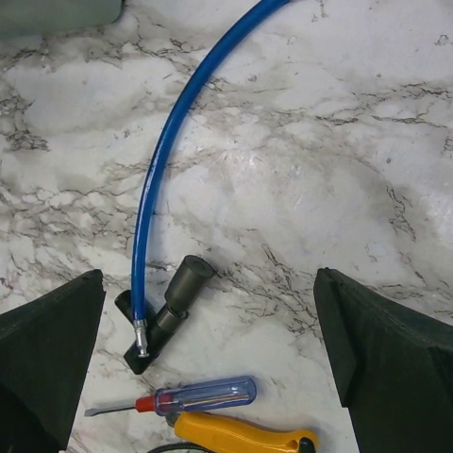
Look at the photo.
(1) Does the blue tube seen at (171,132) sit on the left-hand side of the gripper in this picture?
A) Yes
B) No
Solution: A)
(2) How far should you strafe to line up with the orange tool handle?
Solution: right 0.4 centimetres
(3) What distance separates the blue tube seen at (171,132) from the camera?
A) 32.3 centimetres
B) 20.3 centimetres
C) 51.5 centimetres
D) 82.2 centimetres
Solution: A)
